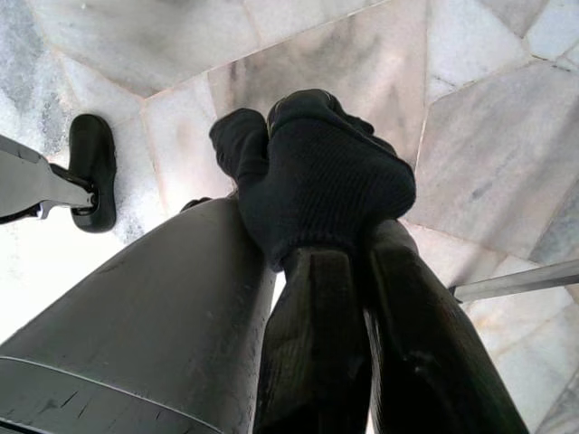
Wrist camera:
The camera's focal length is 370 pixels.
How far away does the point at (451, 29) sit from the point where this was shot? 571 millimetres
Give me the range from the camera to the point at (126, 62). 565 millimetres
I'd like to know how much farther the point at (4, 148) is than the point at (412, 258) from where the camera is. 292 millimetres
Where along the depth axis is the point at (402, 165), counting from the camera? 96 millimetres
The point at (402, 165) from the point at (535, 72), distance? 648 millimetres
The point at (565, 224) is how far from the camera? 629 millimetres
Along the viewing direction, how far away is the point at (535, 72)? 588 millimetres
